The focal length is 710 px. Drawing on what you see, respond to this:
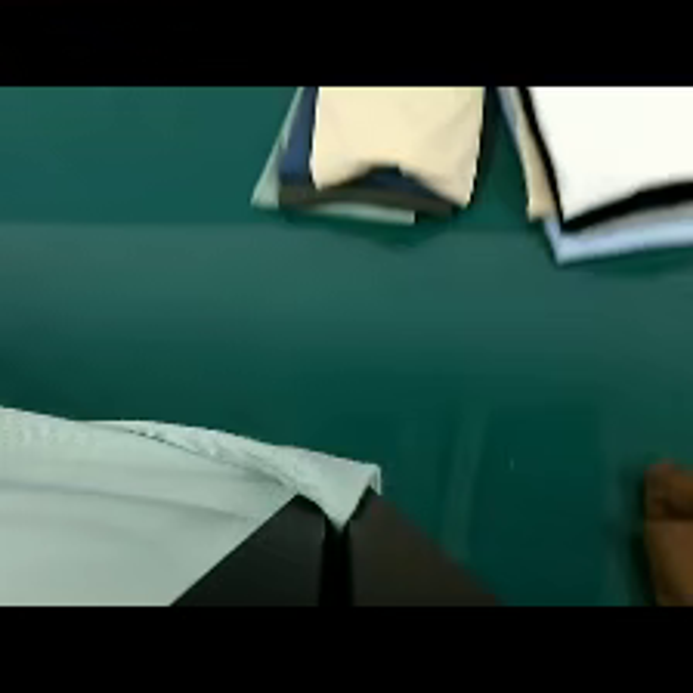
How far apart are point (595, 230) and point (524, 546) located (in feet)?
1.032

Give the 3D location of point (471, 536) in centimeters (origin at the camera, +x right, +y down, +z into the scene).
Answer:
(13.9, 12.4, 57.8)

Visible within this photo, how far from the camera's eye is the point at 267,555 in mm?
121

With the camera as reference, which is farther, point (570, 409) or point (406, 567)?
point (570, 409)

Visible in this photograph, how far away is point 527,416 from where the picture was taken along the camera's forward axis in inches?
24.29

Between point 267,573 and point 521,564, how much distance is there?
0.496m

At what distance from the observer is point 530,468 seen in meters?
0.595

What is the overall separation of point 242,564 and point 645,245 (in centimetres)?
66.1

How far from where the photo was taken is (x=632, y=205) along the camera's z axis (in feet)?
2.222

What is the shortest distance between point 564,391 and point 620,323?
3.35 inches

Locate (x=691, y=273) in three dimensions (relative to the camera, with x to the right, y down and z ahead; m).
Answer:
(0.355, -0.101, 0.648)

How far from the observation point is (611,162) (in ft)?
2.230

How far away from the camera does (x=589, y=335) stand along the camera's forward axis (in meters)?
0.640

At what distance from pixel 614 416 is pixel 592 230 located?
190mm

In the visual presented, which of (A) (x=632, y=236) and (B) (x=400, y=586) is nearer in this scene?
(B) (x=400, y=586)

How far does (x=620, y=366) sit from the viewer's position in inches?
24.51

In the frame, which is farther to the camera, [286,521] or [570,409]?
[570,409]

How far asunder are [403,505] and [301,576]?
0.498 m

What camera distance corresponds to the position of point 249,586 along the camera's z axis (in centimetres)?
11.0

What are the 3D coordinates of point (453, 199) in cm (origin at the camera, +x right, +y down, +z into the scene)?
(15.4, -18.8, 71.8)

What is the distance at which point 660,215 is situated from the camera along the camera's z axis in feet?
2.207
